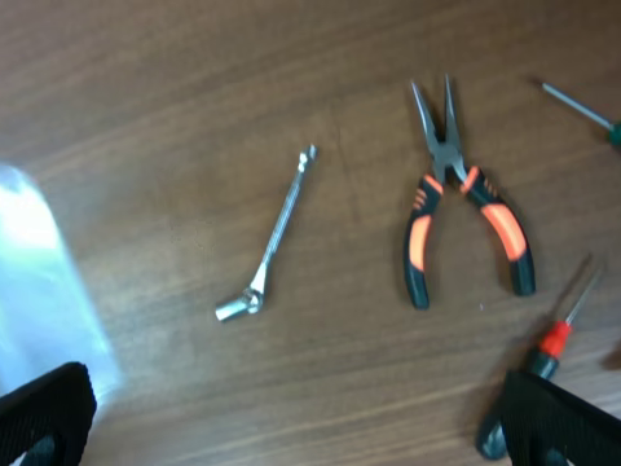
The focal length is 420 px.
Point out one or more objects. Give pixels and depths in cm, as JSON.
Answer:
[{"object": "wrench", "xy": [269, 242], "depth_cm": 31.2}]

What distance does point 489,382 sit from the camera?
28.2 cm

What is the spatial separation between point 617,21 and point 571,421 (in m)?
0.335

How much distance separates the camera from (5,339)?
34.1 centimetres

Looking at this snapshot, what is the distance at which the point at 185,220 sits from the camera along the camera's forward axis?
0.329 metres

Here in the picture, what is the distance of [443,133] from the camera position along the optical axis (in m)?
0.307

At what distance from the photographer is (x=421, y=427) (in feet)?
0.936

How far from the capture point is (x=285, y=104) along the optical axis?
328 mm

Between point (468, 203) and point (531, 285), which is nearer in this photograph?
point (531, 285)

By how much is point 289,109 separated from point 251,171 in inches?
2.23

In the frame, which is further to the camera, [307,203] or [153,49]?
[153,49]

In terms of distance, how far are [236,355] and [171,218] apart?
119 mm

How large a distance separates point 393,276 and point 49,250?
0.929 ft

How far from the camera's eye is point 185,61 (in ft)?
1.137

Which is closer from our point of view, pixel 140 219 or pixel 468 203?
pixel 468 203

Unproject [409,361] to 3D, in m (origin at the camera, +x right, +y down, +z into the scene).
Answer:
(0.068, 0.089, 0.292)

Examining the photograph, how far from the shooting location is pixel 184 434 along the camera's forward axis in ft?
1.014

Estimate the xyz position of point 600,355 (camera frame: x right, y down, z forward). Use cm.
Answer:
(18.6, 7.8, 27.4)
